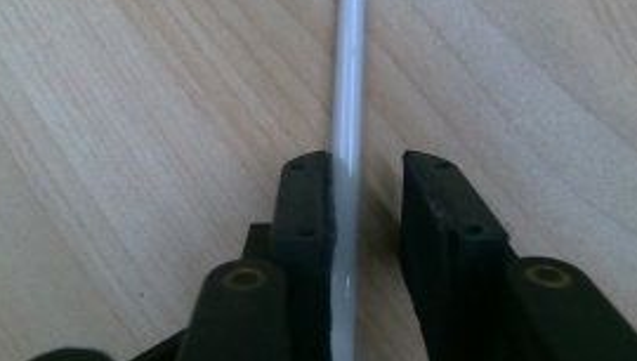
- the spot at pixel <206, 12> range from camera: 0.109 meters
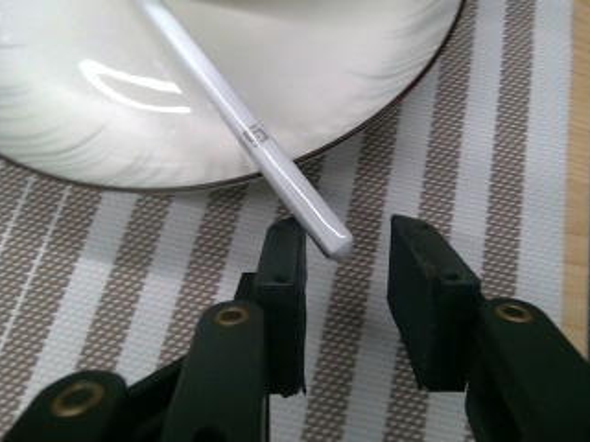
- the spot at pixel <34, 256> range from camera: 0.129 meters
